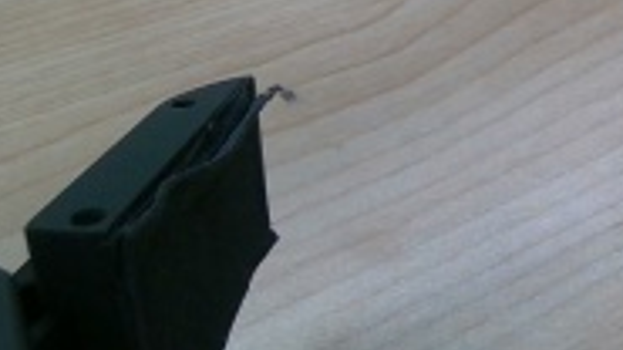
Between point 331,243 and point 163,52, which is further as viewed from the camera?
point 163,52

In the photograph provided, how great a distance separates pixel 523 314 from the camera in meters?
0.136

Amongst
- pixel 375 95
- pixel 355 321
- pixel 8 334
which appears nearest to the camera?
pixel 8 334

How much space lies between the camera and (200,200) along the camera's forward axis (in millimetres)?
84

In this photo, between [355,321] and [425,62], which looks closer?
[355,321]

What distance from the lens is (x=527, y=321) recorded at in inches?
5.32

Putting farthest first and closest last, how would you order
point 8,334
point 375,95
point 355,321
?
1. point 375,95
2. point 355,321
3. point 8,334

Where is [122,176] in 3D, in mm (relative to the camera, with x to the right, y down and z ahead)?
(-18, 0, 80)

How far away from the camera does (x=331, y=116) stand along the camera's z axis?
0.526ft

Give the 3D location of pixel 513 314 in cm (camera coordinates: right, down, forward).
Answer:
(3.8, 2.7, 13.6)

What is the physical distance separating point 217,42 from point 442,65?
5.2 centimetres

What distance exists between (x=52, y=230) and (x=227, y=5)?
0.114 m

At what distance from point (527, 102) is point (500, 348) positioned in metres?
0.054

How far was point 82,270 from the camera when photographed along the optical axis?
0.241 ft

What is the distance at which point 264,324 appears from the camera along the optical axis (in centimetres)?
14.2

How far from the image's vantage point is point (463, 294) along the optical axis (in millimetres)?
139

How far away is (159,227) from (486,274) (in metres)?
0.081

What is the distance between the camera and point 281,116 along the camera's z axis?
16.2cm

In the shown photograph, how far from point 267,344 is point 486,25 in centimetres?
8.6

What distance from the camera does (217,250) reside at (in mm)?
89

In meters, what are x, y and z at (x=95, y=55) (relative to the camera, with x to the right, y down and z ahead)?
(-0.047, -0.027, 0.175)

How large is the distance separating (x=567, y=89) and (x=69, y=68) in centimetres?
11.0
